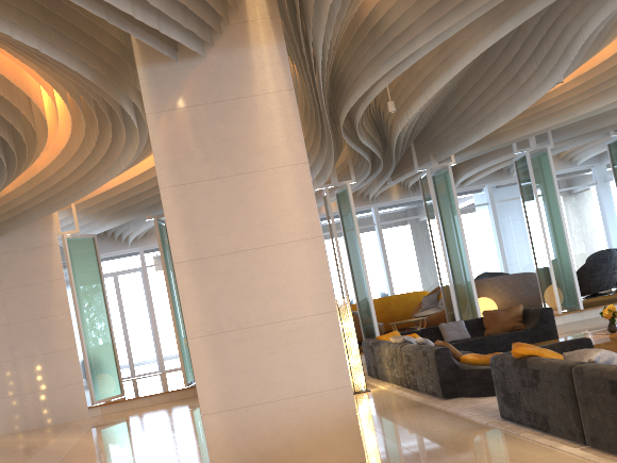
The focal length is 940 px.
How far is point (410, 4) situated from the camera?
27.7ft

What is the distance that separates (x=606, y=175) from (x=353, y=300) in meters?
7.74

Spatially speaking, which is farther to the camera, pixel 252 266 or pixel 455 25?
pixel 455 25

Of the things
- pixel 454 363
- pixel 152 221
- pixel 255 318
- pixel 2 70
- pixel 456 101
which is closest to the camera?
pixel 255 318

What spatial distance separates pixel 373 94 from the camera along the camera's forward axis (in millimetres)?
10886

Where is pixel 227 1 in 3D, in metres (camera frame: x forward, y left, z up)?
(7.89, 0.68, 1.91)

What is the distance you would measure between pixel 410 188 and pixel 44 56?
1706 cm

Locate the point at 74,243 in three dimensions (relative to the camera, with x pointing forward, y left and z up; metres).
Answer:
(17.54, 4.39, -0.22)

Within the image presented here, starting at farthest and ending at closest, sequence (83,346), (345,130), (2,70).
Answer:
(83,346), (345,130), (2,70)

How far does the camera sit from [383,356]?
43.3 feet

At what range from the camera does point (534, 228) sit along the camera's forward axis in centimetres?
1890

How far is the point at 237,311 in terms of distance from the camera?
7658mm

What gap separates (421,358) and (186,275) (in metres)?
4.23

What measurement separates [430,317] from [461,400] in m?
10.7

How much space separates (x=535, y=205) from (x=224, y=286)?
12.1 meters

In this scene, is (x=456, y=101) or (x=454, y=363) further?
(x=456, y=101)

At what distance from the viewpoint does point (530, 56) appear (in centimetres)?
1213

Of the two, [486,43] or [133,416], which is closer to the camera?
[486,43]

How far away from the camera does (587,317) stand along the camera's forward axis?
18.3m

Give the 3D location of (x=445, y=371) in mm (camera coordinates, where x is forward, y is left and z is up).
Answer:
(10397, -1495, -1542)

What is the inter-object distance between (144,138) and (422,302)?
38.3 feet

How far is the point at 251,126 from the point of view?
25.6ft

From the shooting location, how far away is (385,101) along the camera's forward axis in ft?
42.7
